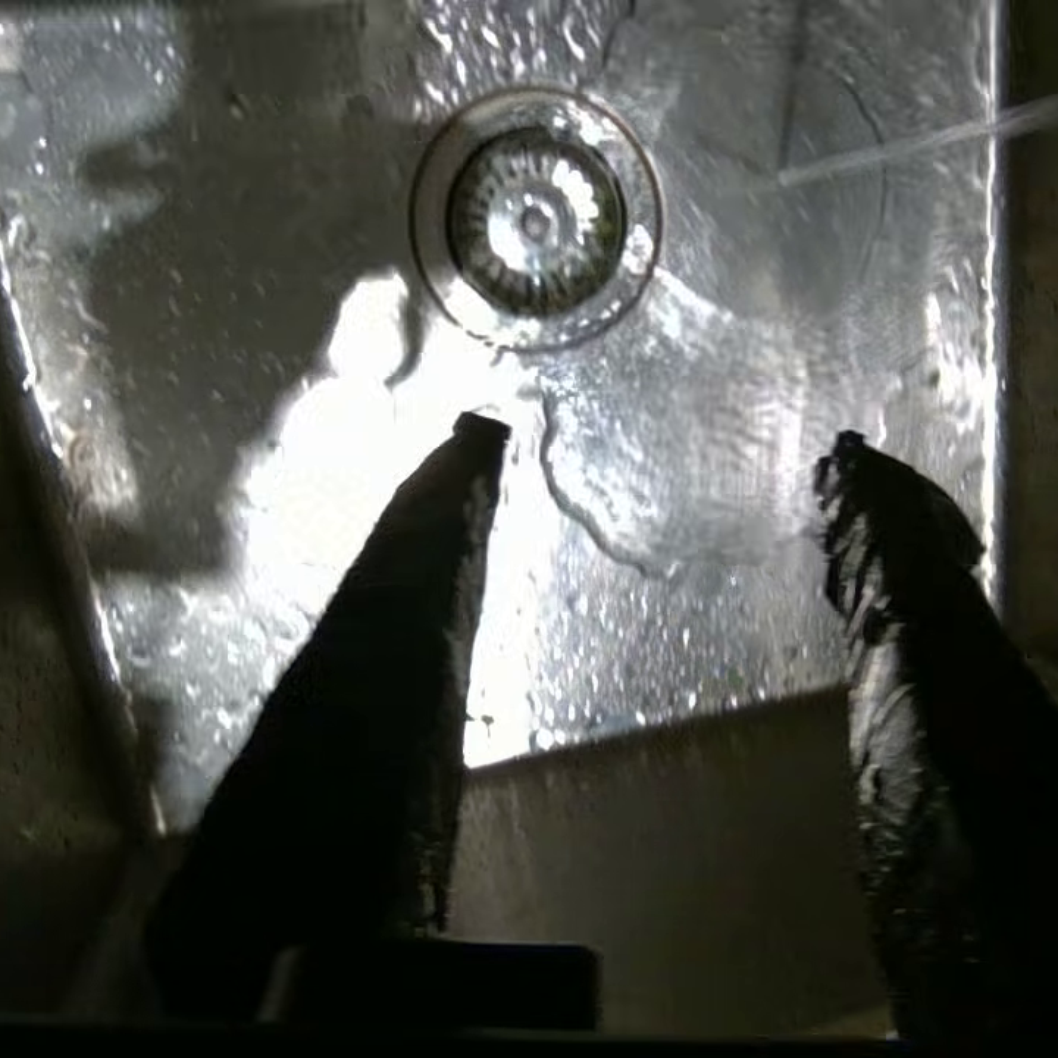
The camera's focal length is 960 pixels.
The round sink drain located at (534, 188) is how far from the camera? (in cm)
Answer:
About 45.0cm from the camera.
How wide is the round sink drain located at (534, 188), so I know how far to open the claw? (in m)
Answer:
That'd be about 0.119m.
